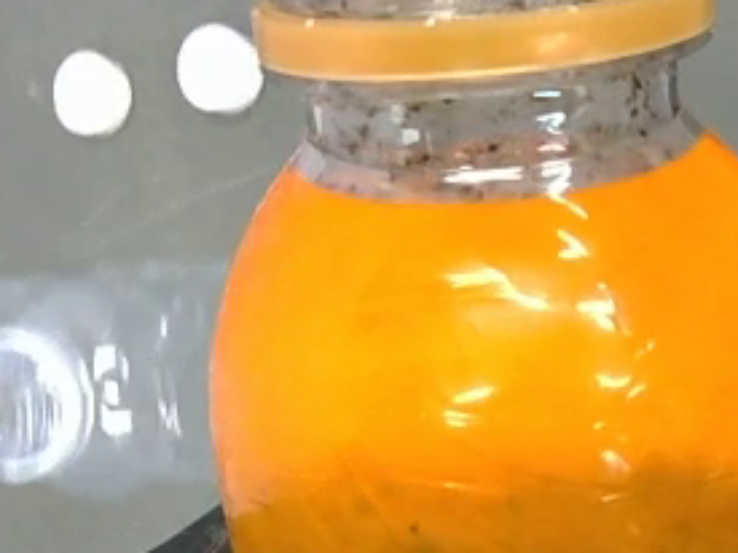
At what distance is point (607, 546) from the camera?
0.080 metres

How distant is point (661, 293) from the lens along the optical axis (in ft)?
0.264

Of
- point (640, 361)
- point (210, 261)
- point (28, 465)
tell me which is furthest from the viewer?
point (210, 261)

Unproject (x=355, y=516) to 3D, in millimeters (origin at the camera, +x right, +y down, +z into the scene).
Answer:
(-1, 19, 85)

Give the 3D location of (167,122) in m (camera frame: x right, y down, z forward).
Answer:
(-0.081, -0.063, 0.459)

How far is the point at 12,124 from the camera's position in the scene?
1.610 ft

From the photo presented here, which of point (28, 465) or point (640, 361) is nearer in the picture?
point (640, 361)

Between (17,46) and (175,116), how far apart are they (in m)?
0.085

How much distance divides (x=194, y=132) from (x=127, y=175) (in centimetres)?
3.7

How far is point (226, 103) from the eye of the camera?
44.1cm

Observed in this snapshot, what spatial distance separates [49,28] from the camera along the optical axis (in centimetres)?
48.2

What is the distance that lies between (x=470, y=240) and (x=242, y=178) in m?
0.369

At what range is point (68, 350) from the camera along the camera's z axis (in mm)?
246

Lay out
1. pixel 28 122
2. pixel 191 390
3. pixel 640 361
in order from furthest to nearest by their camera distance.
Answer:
pixel 28 122
pixel 191 390
pixel 640 361

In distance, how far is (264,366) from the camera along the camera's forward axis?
3.58 inches

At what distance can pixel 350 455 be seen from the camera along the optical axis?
0.084m

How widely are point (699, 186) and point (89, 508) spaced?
1.420ft

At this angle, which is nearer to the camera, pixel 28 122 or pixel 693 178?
pixel 693 178

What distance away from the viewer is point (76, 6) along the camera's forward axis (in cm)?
47.7

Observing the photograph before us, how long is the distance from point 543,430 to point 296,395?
0.069 feet

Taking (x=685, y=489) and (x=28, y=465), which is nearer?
(x=685, y=489)

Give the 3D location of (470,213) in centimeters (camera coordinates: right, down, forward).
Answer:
(0.8, -0.5, 8.2)
